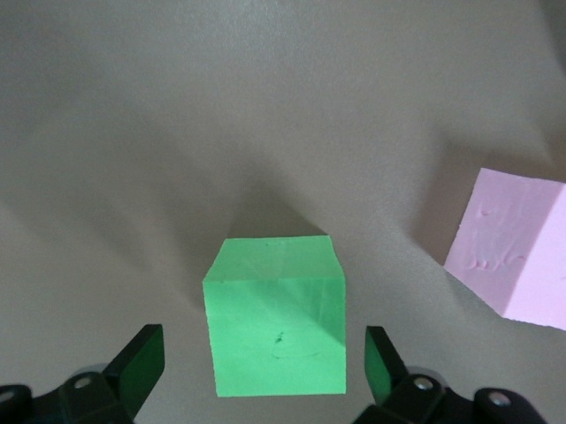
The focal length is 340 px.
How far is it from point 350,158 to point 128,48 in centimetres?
13.2

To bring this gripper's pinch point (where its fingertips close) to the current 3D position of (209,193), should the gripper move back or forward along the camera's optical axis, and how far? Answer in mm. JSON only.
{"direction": "forward", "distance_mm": 33}

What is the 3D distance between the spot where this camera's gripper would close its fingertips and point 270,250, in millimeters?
47

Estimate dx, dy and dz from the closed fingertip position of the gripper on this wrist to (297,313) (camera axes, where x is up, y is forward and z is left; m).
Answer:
(0.021, -0.019, -0.015)

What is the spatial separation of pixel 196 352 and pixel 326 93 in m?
0.18

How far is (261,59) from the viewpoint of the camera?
180 millimetres

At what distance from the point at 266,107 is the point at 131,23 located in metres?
0.08

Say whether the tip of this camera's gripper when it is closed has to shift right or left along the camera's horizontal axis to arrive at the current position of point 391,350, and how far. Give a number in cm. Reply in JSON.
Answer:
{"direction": "right", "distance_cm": 5.0}

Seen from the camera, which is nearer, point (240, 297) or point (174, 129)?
point (240, 297)

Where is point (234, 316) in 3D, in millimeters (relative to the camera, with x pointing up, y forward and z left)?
(-43, 145, 22)

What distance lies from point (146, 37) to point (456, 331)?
0.25 meters

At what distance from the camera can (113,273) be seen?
210mm

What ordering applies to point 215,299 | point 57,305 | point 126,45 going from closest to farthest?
point 215,299
point 126,45
point 57,305

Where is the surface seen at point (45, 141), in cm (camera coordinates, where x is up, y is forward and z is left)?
(4.2, 19.1, 13.5)

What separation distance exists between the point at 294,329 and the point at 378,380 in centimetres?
3.8

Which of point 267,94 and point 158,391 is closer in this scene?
point 267,94

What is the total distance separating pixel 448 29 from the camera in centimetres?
17.5

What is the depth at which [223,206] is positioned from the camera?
0.20 metres

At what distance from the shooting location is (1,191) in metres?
0.20

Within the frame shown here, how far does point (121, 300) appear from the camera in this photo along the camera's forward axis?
8.46 inches

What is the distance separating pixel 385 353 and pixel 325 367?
1.39 inches

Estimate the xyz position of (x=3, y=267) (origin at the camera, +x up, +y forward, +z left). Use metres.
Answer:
(-0.032, 0.210, 0.174)

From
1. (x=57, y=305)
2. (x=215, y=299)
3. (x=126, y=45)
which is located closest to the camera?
(x=215, y=299)

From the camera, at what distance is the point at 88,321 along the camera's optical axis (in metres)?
0.22

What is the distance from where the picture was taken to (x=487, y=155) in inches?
7.54

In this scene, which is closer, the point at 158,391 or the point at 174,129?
the point at 174,129

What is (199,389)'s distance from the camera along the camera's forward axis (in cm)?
23.1
